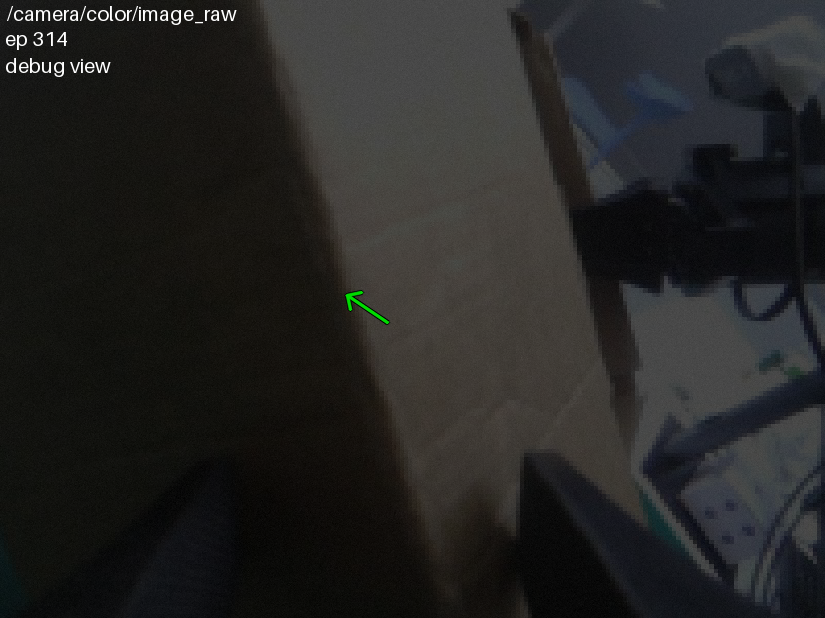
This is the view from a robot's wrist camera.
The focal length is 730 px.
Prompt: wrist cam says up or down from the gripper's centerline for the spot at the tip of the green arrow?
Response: up

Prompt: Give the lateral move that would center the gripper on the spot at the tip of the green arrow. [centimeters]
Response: left 0.5 cm

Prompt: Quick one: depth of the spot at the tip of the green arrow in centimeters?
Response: approx. 10.0 cm

